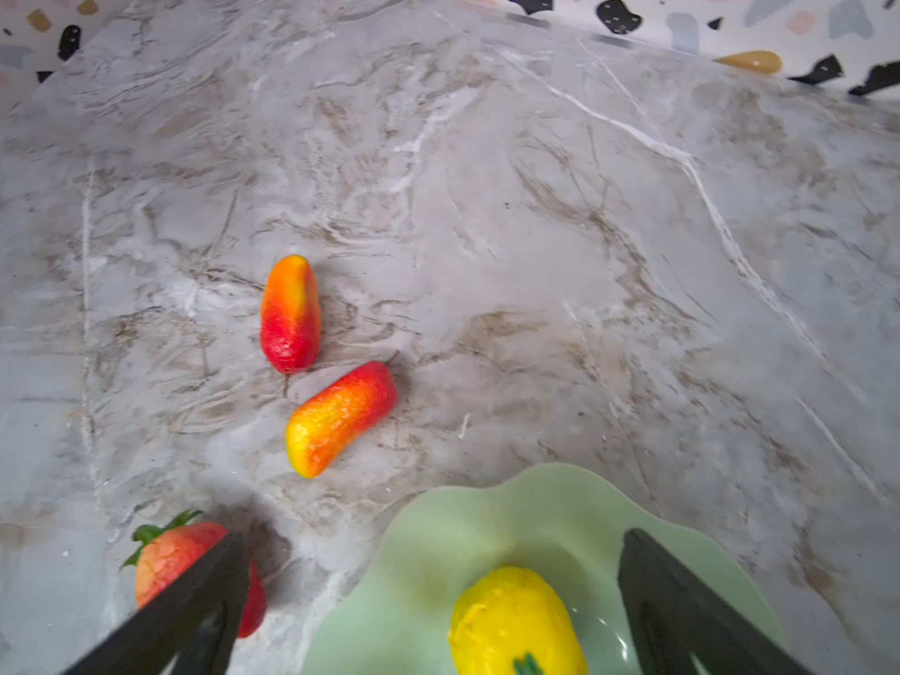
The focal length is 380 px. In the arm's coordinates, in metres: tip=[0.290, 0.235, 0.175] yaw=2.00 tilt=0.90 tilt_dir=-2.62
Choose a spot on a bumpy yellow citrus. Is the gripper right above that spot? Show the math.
Bumpy yellow citrus: at (514, 620)
Where the gripper would land: (457, 532)
Gap right in the picture: about 0.026 m
Gap up in the picture: about -0.033 m
Picture right, in the arm's axes = (cos(yaw), sin(yaw)) = (cos(2.00), sin(2.00)) = (-0.416, 0.909)
Picture up, in the arm's axes = (-sin(yaw), cos(yaw)) = (-0.909, -0.416)
Move = gap right * picture right + gap up * picture up = 0.026 * (-0.416, 0.909) + (-0.033) * (-0.909, -0.416) = (0.019, 0.037) m
Target = tip + move = (0.290, 0.235) + (0.019, 0.037) = (0.309, 0.272) m
Distance to move = sqrt(0.019^2 + 0.037^2) = 0.042 m
Lined up (within 0.02 m)? 0.042 >= 0.02, so no
